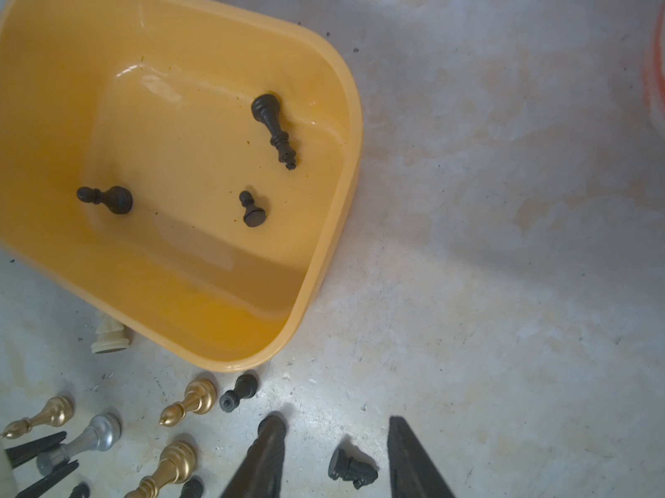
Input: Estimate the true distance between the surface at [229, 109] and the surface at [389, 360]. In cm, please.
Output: About 20.4 cm.
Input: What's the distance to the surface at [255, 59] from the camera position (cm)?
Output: About 17.4 cm.
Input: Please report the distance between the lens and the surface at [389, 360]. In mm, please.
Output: About 186 mm.
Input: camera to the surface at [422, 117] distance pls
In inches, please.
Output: About 7.2 in.
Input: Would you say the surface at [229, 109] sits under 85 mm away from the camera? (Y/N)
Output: N.
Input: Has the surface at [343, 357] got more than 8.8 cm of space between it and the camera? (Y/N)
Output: Y.
